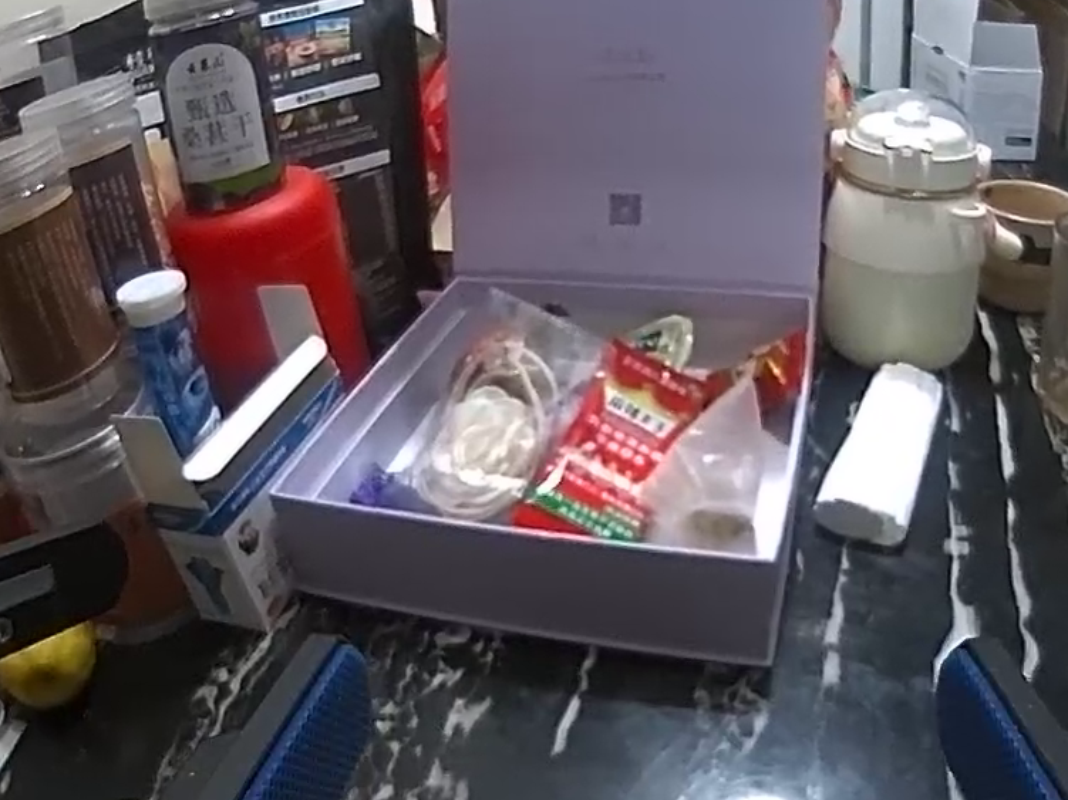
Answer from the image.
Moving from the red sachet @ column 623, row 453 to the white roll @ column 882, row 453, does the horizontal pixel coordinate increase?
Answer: Yes.
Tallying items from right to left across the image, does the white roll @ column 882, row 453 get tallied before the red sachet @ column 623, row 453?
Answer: Yes.
